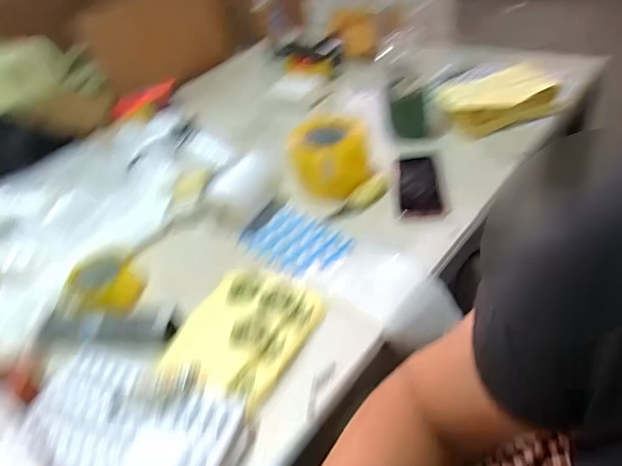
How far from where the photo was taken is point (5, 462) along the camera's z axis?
470mm

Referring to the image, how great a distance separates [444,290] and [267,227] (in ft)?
0.973

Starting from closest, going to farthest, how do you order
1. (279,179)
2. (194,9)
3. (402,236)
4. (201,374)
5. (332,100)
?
1. (201,374)
2. (402,236)
3. (279,179)
4. (332,100)
5. (194,9)

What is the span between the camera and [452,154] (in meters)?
0.810

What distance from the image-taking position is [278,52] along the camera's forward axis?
1.249 metres

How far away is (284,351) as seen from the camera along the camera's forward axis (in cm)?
55.9

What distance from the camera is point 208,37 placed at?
1321mm

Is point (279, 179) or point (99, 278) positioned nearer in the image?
point (99, 278)

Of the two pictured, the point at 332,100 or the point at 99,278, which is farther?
the point at 332,100

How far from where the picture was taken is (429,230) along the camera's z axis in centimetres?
68.2

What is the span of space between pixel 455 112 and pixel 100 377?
69.3 centimetres

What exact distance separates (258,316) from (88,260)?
31.3 cm

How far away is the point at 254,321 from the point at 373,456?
0.945ft

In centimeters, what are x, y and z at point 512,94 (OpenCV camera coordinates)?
(35.9, -24.7, 81.7)

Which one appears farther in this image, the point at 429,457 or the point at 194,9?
the point at 194,9

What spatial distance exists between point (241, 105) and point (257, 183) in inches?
24.77

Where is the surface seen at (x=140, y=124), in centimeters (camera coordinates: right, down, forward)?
(-38.6, -24.6, 103.7)

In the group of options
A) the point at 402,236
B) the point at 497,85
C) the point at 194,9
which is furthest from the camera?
the point at 194,9

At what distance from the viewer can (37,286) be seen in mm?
714

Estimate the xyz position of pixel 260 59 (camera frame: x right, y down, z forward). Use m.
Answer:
(-0.137, -0.470, 1.244)

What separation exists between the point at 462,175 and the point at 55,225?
2.411 ft

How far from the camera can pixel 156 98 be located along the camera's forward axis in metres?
1.172

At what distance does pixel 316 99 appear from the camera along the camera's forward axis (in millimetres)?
1040
